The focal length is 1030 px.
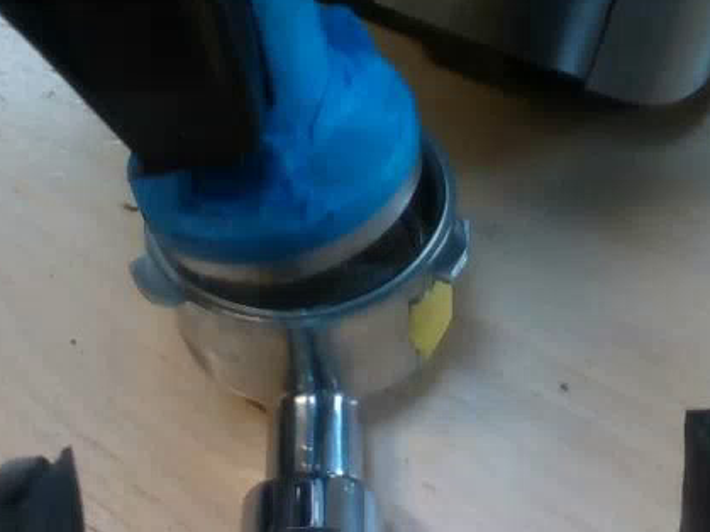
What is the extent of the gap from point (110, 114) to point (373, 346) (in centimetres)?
6.8

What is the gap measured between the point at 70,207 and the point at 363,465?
0.096 meters

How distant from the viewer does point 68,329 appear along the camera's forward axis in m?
0.228

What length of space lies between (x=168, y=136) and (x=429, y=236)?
55 millimetres

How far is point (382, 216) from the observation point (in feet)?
0.564

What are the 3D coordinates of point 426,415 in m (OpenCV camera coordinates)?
(0.015, 0.031, 0.214)

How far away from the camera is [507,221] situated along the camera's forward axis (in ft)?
0.795

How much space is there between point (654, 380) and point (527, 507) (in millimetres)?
40

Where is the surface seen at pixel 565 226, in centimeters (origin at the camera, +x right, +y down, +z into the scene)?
(4.9, -0.9, 24.1)

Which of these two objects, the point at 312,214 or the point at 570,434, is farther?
the point at 570,434

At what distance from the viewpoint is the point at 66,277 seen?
9.28 inches

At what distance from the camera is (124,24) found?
5.49 inches

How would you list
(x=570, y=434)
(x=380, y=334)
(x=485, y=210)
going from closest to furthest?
1. (x=380, y=334)
2. (x=570, y=434)
3. (x=485, y=210)

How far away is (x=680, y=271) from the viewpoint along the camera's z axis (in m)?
0.233

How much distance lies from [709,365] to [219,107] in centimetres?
12.6

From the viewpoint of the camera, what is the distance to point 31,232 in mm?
243

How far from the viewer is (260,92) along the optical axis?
15.1 cm

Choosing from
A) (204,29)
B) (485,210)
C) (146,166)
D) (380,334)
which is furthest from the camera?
(485,210)

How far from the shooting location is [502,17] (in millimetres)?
243

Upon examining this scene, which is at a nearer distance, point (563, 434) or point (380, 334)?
point (380, 334)

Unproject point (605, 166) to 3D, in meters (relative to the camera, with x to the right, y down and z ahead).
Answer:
(0.061, -0.024, 0.251)

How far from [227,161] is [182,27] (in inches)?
0.99

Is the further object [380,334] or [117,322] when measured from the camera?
[117,322]
